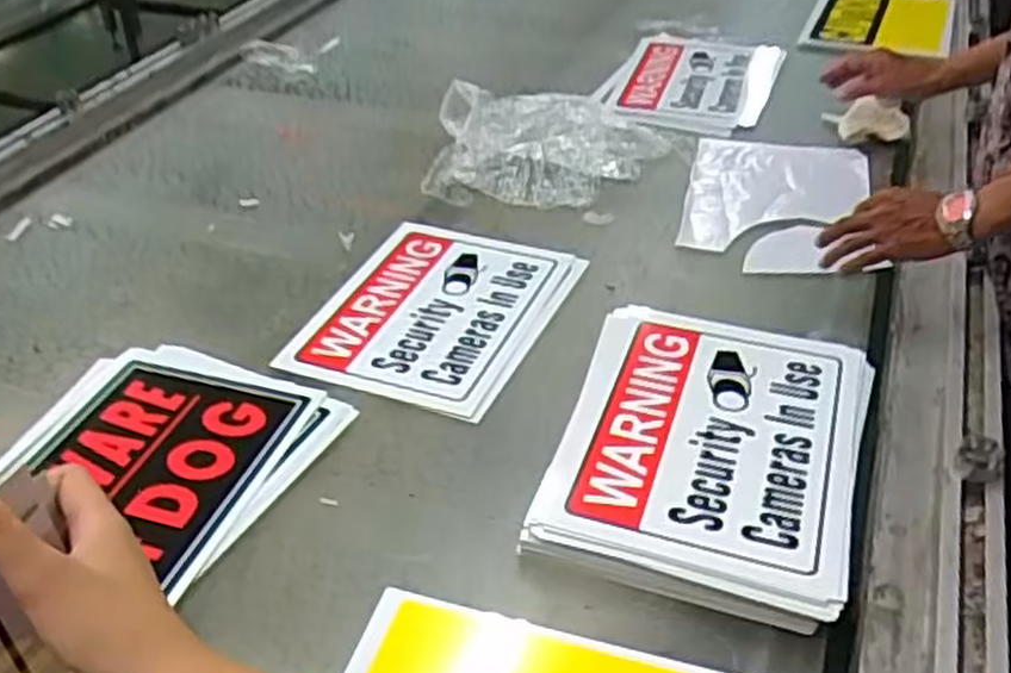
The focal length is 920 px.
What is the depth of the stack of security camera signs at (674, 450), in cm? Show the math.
Edge pixels: (528, 507), (849, 597)
True span ≈ 32.4 cm
Span in the image = sqrt((849 - 528)^2 + (597 - 507)^2) = 333 px
Distance from the camera = focal length * true span / span in the image = 920 * 32.4 / 333 = 89.5 cm
